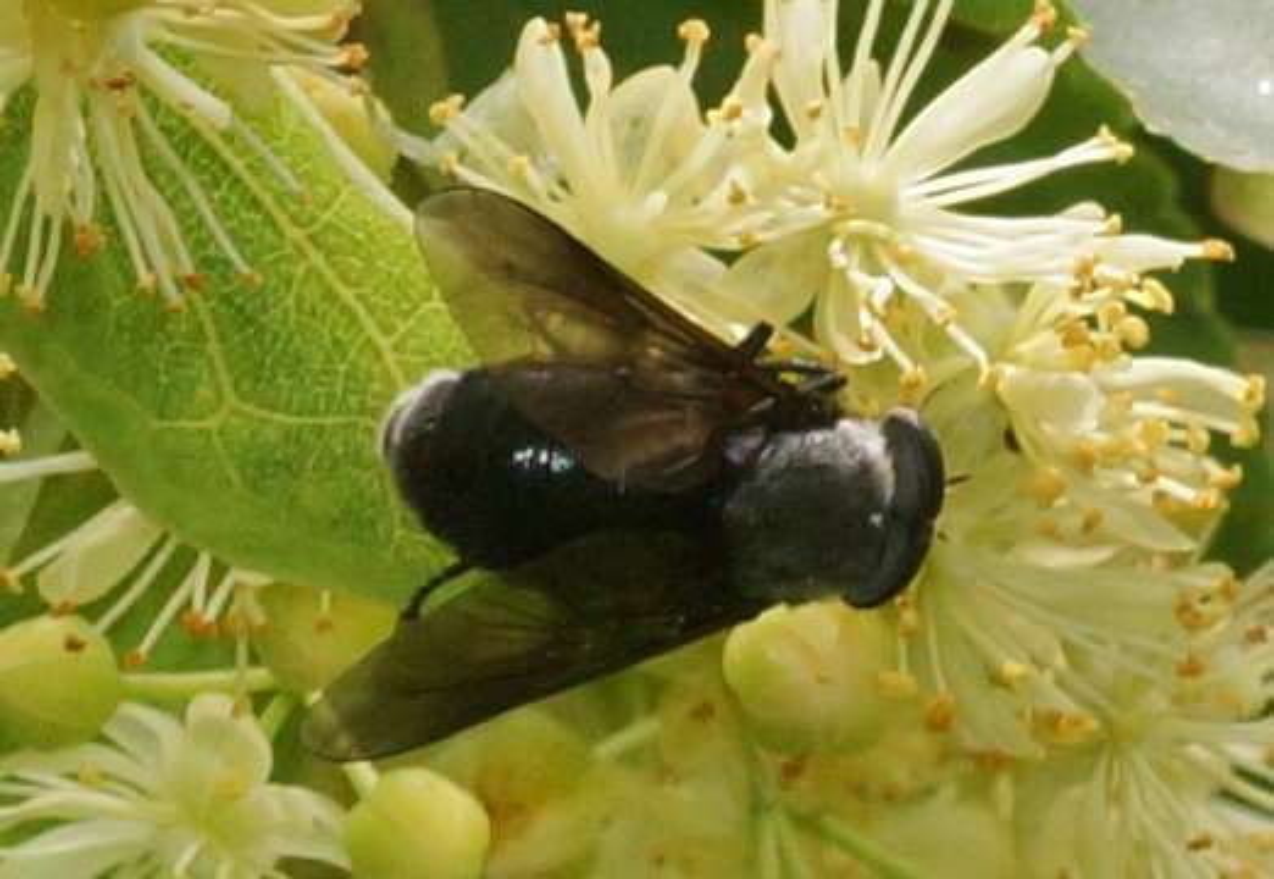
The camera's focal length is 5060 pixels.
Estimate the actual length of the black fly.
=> 1.7 cm
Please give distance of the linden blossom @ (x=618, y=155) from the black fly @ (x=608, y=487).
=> 1.2 cm
